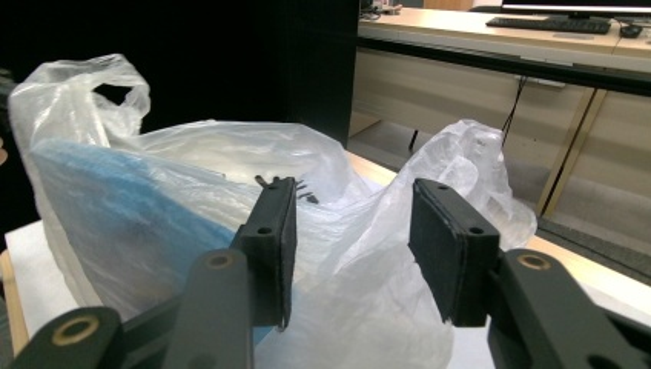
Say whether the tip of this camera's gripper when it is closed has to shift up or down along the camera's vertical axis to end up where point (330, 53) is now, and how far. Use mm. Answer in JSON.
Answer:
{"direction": "up", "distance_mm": 536}

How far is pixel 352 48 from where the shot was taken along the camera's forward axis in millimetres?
1439

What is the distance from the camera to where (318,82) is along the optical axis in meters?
1.35

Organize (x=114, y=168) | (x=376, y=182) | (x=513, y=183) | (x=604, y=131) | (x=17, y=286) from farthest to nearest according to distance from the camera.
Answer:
(x=513, y=183)
(x=604, y=131)
(x=376, y=182)
(x=17, y=286)
(x=114, y=168)

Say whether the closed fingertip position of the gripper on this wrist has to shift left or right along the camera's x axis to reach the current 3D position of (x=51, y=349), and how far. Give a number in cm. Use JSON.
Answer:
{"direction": "left", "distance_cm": 4.7}

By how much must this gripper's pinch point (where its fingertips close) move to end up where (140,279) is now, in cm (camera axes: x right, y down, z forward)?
(-9.1, 3.6, 3.5)

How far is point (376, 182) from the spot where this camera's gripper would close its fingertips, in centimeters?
51.3

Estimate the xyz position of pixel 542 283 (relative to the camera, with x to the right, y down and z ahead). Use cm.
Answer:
(4.0, 1.8, 6.1)

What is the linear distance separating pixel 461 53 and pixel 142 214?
44.31 inches

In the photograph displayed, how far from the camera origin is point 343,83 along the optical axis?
1458mm

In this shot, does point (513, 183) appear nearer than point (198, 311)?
No

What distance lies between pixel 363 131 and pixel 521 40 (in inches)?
47.29

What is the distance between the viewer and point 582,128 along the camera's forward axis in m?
1.24

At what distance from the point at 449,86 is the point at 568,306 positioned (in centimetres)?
158.8

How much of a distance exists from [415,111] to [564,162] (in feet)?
2.18

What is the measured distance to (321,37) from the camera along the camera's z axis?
1.30 meters

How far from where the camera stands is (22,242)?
0.49m

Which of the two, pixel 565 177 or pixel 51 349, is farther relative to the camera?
pixel 565 177

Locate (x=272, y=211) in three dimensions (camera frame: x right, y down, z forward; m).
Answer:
(-0.013, 0.007, 0.083)

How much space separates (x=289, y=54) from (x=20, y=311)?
1.07 meters

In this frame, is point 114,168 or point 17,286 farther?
point 17,286

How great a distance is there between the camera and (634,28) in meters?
1.17

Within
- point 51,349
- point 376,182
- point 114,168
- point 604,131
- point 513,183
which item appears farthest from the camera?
point 513,183

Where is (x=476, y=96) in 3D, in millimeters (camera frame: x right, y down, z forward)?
(649, -376, 1424)

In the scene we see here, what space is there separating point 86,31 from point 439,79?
1.31m

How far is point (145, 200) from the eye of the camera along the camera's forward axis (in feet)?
0.43

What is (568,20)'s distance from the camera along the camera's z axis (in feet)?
4.29
